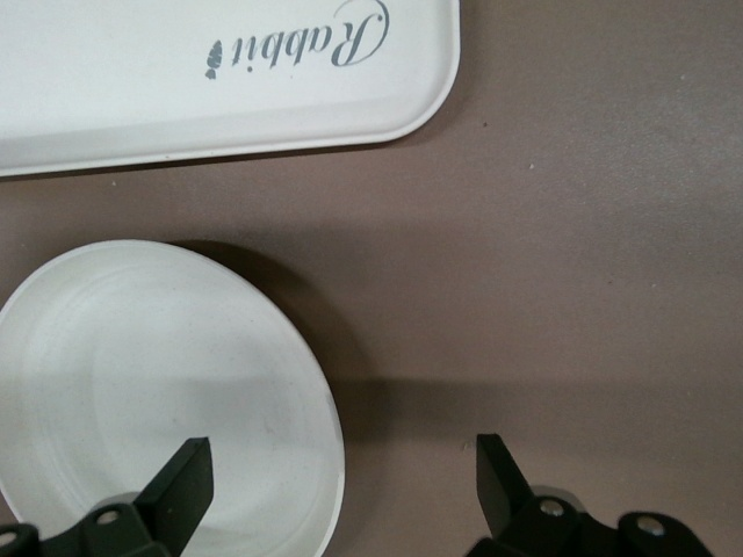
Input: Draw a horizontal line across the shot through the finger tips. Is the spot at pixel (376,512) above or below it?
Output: below
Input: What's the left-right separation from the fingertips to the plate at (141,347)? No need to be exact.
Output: 11 centimeters to the left
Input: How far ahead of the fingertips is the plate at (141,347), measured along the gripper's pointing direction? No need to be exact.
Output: ~8 centimeters
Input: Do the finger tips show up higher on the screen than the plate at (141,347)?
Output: no
